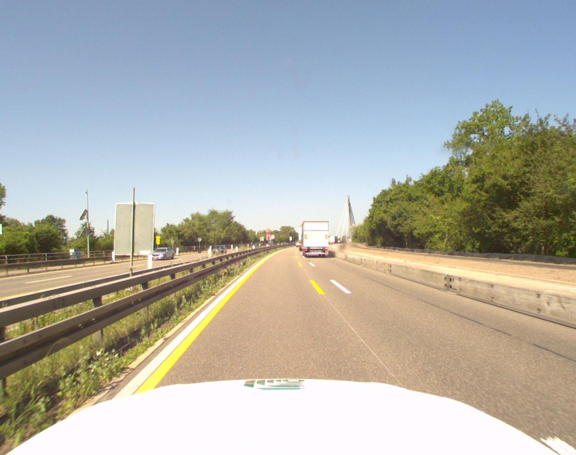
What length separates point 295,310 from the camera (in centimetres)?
796

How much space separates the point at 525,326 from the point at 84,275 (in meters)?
23.7

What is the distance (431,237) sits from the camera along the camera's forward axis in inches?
1588

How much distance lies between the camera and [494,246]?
1216 inches

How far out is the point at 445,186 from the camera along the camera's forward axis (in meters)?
52.9

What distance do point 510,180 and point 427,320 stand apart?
21.8 m

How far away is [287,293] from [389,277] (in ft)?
20.0

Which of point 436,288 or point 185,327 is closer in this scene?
point 185,327

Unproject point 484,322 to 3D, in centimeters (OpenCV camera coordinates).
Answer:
(348, 169, 679)

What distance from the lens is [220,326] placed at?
6.60 meters

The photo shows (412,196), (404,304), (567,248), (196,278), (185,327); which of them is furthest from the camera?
(412,196)

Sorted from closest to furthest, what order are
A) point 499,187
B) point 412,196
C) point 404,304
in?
point 404,304 < point 499,187 < point 412,196

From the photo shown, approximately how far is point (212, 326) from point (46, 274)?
23.3 meters

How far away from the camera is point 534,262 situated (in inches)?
777

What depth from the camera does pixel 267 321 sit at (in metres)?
6.93

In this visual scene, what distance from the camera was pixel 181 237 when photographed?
77.0 metres

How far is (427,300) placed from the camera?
937 centimetres

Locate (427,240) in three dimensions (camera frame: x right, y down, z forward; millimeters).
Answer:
(14755, 1441, 40652)

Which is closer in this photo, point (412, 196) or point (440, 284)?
point (440, 284)

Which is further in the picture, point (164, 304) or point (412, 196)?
point (412, 196)

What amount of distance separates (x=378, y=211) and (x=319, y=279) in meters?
41.3

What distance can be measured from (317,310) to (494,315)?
137 inches

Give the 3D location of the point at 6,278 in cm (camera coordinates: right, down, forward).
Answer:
(-1711, 306, 2143)
